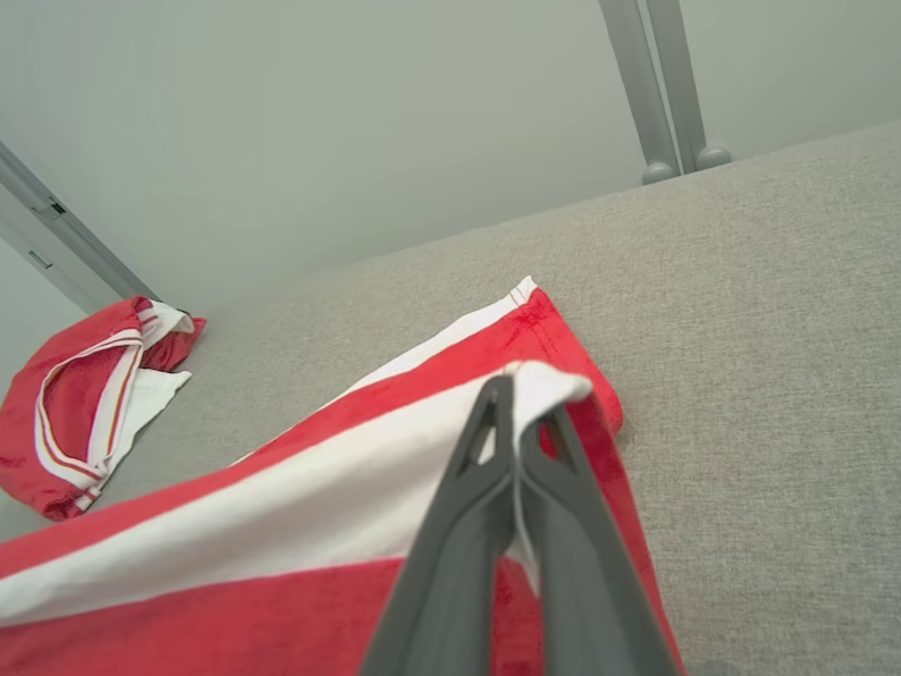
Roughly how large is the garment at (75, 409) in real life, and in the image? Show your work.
True size: about 19.9 cm
Opposite edges: (10, 495), (159, 301)
Apparent size = sqrt((159 - 10)^2 + (495 - 301)^2) = 245 px
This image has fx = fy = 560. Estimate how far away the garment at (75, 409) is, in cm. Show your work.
Distance = focal length * true size / apparent size = 560 * 19.9 / 245 = 45.5 cm
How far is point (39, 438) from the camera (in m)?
0.45
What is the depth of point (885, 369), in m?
0.22
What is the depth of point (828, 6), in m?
0.54
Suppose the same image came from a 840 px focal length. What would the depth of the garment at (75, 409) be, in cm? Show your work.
Distance = focal length * true size / apparent size = 840 * 19.9 / 245 = 68.2 cm
